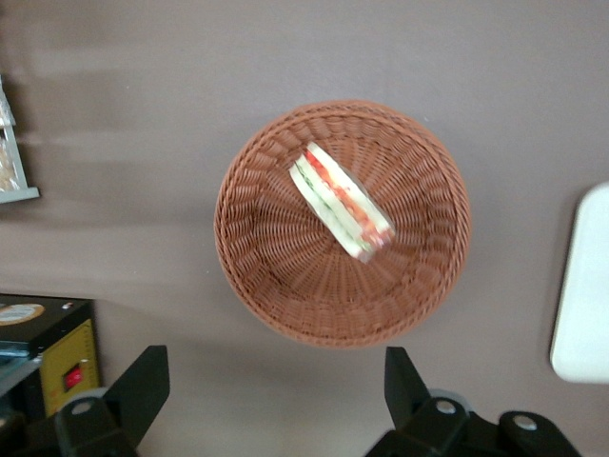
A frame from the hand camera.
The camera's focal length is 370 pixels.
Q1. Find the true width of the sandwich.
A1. 5.3 centimetres

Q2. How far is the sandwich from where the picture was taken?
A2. 37.3 centimetres

